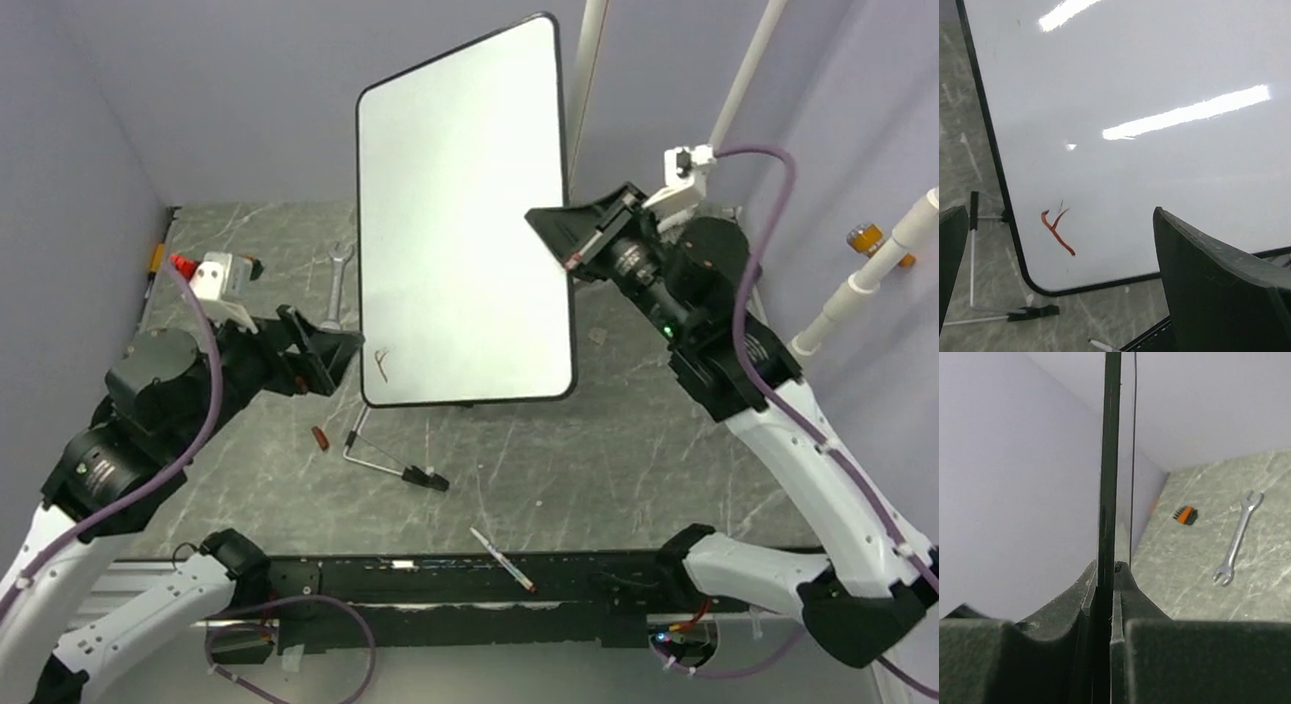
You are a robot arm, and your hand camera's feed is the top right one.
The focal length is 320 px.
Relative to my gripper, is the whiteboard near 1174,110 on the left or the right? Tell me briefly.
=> With the gripper as reference, the whiteboard near 1174,110 sits to the right.
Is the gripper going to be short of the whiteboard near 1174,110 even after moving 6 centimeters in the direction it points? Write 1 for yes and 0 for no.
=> 1
